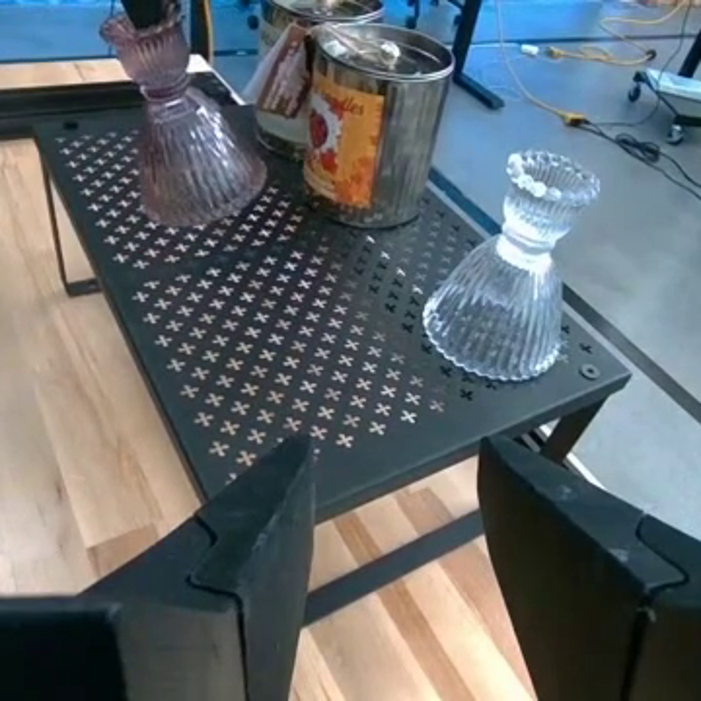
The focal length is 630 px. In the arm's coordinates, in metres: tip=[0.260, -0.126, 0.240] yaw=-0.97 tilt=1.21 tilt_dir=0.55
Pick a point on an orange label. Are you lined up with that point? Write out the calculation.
Orange label: at (345, 115)
Spot straight below the gripper: below the picture
Offset right in the picture: about -0.007 m
Offset up in the picture: about 0.253 m
Picture right, in the arm's axes = (cos(yaw), sin(yaw)) = (cos(-0.97), sin(-0.97)) = (0.565, -0.825)
Picture up, in the arm's axes = (-sin(yaw), cos(yaw)) = (0.825, 0.565)
Move = offset right * picture right + offset up * picture up = -0.007 * (0.565, -0.825) + 0.253 * (0.825, 0.565) = (0.205, 0.149) m
New position = tip + move = (0.260, -0.126) + (0.205, 0.149) = (0.465, 0.023) m
Distance to move = sqrt(0.205^2 + 0.149^2) = 0.253 m
Lined up (within 0.02 m)? 0.253 >= 0.02, so no
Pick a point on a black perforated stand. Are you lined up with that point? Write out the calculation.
Black perforated stand: at (267, 300)
Spot straight below the gripper: below the picture
Offset right in the picture: about -0.037 m
Offset up in the picture: about 0.177 m
Picture right, in the arm's axes = (cos(yaw), sin(yaw)) = (cos(-0.97), sin(-0.97)) = (0.565, -0.825)
Picture up, in the arm's axes = (-sin(yaw), cos(yaw)) = (0.825, 0.565)
Move = offset right * picture right + offset up * picture up = -0.037 * (0.565, -0.825) + 0.177 * (0.825, 0.565) = (0.125, 0.131) m
New position = tip + move = (0.260, -0.126) + (0.125, 0.131) = (0.385, 0.005) m
Distance to move = sqrt(0.125^2 + 0.131^2) = 0.181 m
Lined up (within 0.02 m)? 0.181 >= 0.02, so no
